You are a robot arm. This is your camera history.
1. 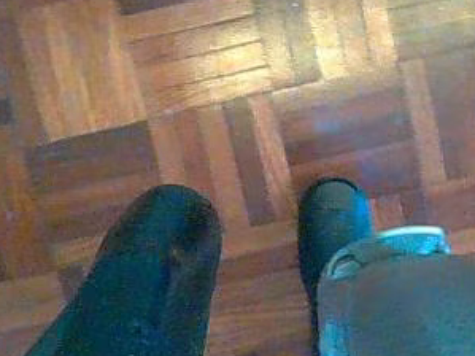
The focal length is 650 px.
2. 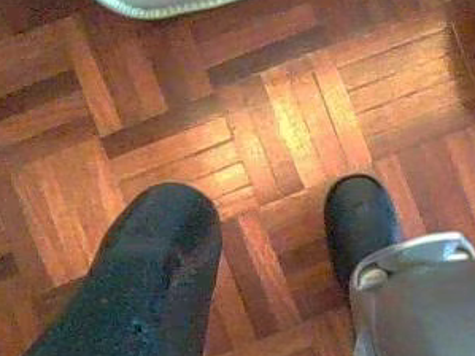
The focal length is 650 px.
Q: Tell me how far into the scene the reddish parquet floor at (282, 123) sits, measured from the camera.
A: 648mm
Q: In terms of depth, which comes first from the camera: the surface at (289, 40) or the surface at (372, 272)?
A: the surface at (372, 272)
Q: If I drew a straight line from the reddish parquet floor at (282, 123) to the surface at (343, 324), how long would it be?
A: 210mm
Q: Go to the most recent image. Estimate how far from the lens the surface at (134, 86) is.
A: 664mm
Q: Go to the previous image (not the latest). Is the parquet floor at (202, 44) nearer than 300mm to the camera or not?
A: no
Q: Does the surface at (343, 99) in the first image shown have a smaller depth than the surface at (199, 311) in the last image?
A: no
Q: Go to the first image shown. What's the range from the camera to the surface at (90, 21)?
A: 636mm
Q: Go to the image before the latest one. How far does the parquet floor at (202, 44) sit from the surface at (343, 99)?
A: 145mm
